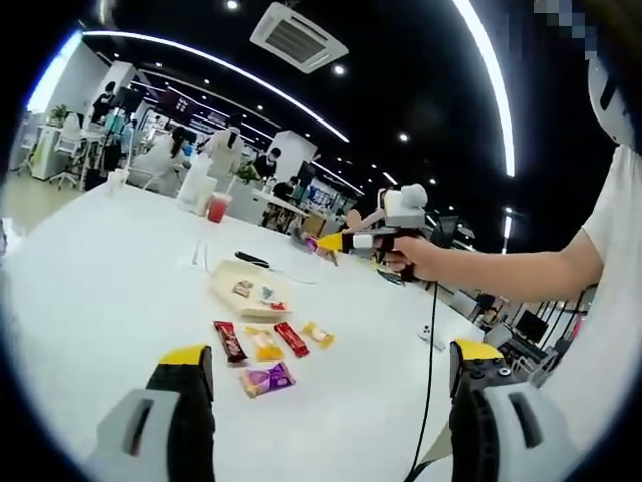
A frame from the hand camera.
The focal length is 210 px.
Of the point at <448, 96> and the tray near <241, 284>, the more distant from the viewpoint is the point at <448, 96>.
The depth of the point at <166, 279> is 0.34 m.
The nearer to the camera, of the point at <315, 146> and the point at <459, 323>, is the point at <459, 323>.
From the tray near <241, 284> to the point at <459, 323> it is 1.41 m.
